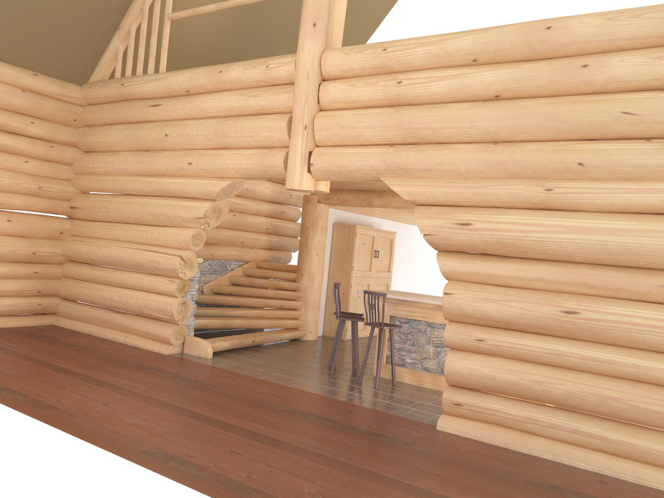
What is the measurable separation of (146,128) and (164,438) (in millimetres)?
5838

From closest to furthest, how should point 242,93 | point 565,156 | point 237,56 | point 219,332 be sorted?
point 565,156 < point 242,93 < point 219,332 < point 237,56

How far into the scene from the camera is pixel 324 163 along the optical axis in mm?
7409

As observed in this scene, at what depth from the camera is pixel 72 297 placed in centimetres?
1033

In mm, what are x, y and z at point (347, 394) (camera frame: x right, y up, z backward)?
(205, -1881, -7431)

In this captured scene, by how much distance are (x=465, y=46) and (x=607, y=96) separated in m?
1.66

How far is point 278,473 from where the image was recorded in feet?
15.2

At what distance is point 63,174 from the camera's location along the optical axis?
1042cm

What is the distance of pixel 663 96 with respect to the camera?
5.36 metres

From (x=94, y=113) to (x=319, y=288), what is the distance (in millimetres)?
5316

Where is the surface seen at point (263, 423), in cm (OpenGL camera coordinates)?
(-70, -179, -592)

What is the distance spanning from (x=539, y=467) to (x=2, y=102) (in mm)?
9466

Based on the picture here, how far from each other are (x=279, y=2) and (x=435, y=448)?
9657 millimetres

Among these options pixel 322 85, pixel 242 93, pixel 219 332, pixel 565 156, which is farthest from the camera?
pixel 219 332

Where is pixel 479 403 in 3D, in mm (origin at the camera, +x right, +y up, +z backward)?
(1570, -1646, -6122)

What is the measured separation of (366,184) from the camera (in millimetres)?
10036

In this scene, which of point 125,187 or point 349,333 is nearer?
point 125,187

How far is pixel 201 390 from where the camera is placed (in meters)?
6.97

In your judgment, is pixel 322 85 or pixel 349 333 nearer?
pixel 322 85

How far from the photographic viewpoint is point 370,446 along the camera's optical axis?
5512 millimetres

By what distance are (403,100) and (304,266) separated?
17.2 feet

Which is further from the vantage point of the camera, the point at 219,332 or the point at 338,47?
the point at 219,332

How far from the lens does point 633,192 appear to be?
5.45 m
